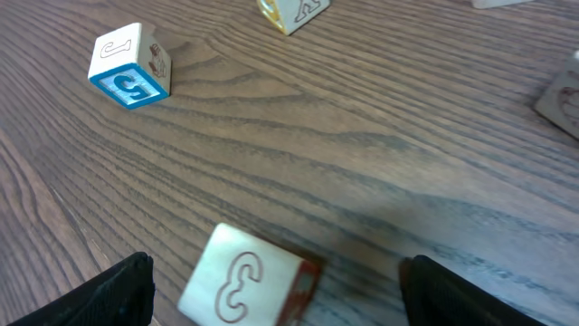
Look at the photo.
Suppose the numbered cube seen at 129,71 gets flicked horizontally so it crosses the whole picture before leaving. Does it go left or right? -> right
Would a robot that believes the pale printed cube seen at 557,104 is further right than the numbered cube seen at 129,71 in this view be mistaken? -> no
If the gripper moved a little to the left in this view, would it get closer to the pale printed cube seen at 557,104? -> no
